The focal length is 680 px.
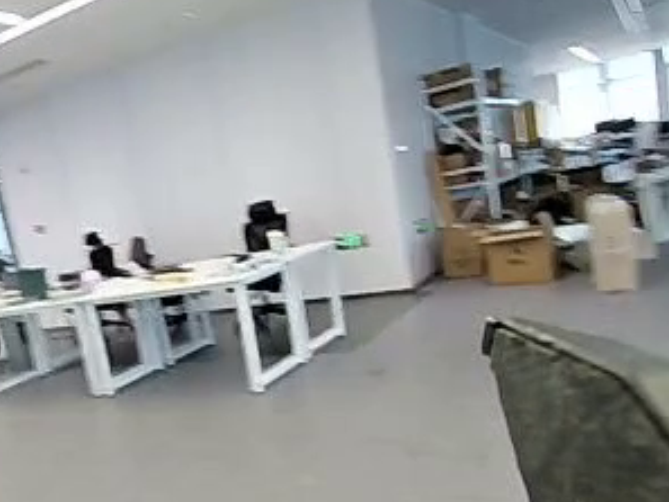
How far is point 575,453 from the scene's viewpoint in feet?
0.255

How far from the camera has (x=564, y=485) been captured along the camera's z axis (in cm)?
7.9

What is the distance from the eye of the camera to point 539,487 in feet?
0.277

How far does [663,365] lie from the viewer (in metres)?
0.073

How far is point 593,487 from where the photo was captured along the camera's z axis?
0.074 metres

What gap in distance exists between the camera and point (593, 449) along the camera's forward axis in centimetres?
7.4

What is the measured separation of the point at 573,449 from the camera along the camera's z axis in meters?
0.078
